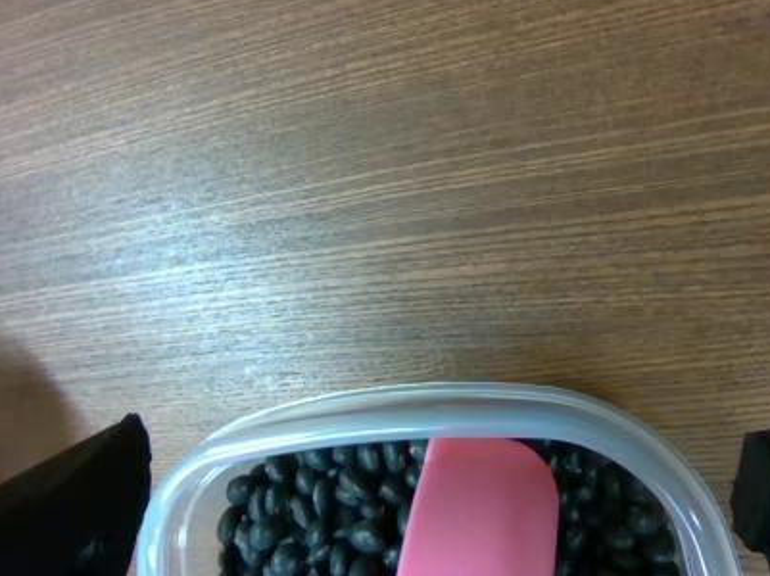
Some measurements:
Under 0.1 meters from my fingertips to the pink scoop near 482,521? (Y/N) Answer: Y.
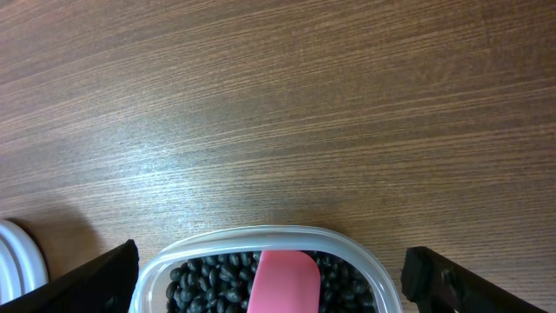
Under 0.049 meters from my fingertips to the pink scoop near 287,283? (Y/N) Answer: N.
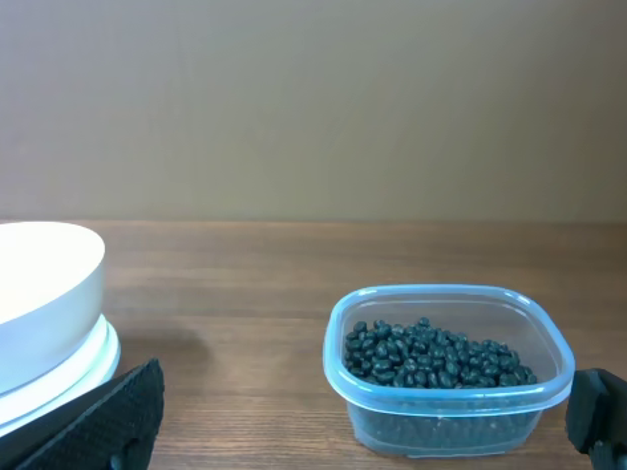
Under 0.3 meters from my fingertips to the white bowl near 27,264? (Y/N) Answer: N.
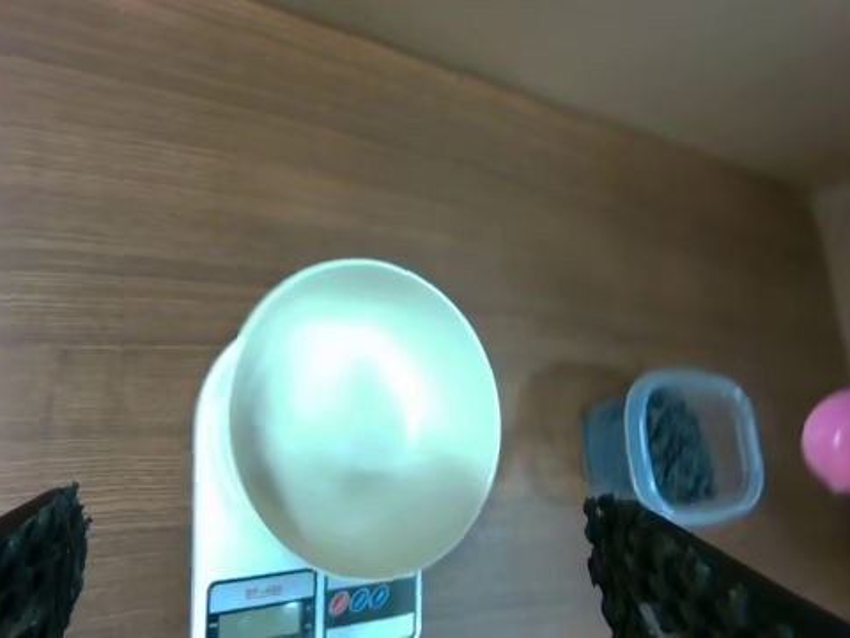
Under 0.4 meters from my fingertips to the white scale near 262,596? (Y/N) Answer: Y.
